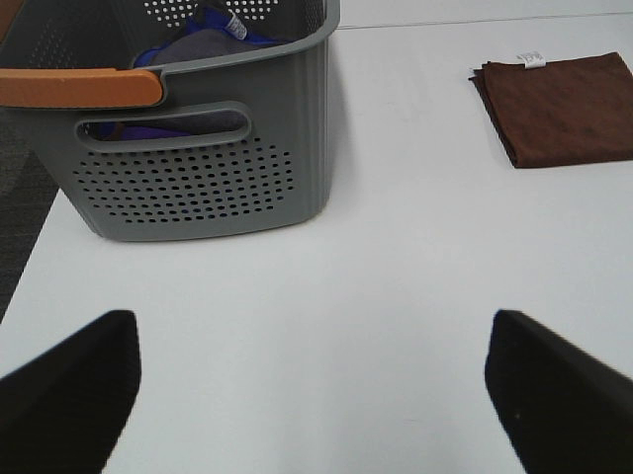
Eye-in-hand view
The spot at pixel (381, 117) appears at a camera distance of 54.0 cm.
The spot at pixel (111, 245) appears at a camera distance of 45.1 cm.
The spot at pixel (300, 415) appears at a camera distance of 34.2 cm.
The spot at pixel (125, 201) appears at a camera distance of 39.9 cm.
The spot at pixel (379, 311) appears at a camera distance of 38.9 cm.
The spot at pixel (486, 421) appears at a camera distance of 33.2 cm.
